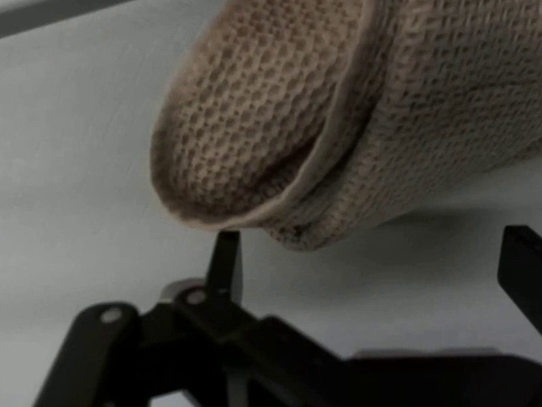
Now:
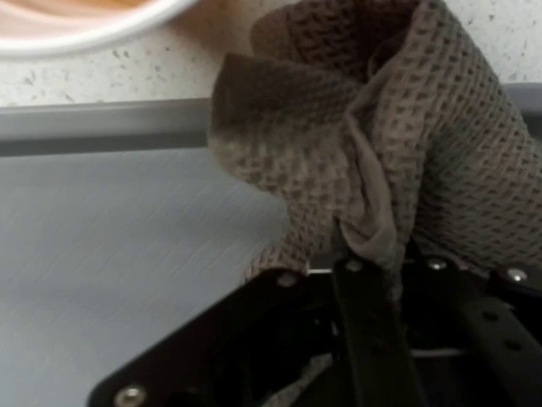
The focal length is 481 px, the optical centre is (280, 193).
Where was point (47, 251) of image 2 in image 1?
[103, 112]
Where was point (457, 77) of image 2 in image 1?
out of view
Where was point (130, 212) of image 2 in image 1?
[166, 58]
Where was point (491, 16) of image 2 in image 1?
out of view
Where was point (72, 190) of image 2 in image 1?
[110, 48]
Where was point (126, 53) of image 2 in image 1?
out of view
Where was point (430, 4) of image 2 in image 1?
out of view
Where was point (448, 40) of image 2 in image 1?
out of view
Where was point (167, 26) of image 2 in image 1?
out of view
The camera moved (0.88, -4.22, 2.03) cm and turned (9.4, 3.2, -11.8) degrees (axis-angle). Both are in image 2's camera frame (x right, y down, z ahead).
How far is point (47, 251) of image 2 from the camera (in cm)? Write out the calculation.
Same point in image 1: (103, 112)
Lens distortion: small
With the camera's turn undone = (103, 112) rotated by (-9.4, -3.2, 11.8) degrees = (88, 153)
Shift in y = 153 - 251 = -98 px
Pixels from centre = 153 - 193 = -40 px
Depth = (focal length · move down - pixels from centre · move ahead) / shift = (481 · (-4.22) - (-40) · 2.03) / (-98) = (-2029.82 - (-81.2)) / (-98) = -1948.62 / (-98) = 19.9 cm
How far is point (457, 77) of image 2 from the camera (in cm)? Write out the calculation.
Same point in image 1: out of view, so can't triangulate
Depth ≈ 12.8 cm
